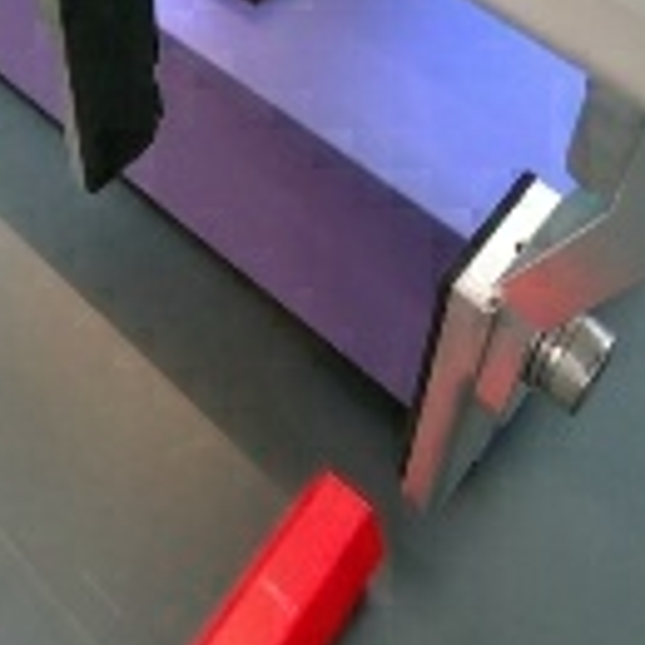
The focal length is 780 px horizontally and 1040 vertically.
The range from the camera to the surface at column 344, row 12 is 22 cm.
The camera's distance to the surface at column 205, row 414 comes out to 21 cm.
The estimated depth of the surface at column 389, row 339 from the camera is 21 cm.
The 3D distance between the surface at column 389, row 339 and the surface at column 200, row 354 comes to 6 cm.
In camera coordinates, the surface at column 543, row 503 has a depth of 21 cm.
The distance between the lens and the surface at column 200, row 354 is 23 cm.
